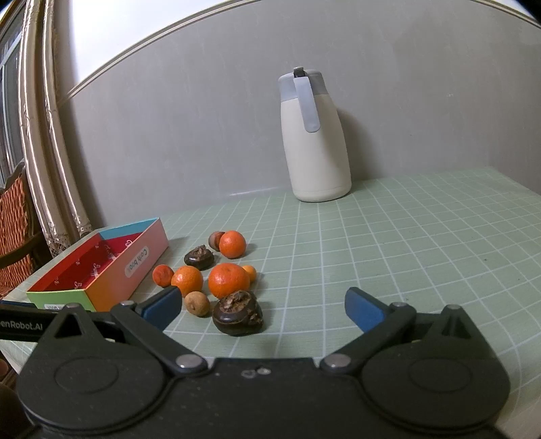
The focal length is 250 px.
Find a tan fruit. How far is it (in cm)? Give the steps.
Location: (197, 303)
Opposite edges: (192, 291), (202, 317)
Size in pixels = √((202 − 192)² + (317 − 291)²) = 28 px
Physical size ≈ 2.8 cm
Depth = focal length × physical size / size in pixels = 250 × 2.8 / 28 = 25.0 cm
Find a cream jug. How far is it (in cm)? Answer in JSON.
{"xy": [314, 145], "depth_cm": 44.1}
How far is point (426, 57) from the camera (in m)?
0.411
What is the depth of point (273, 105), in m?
0.552
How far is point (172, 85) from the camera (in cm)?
57.5
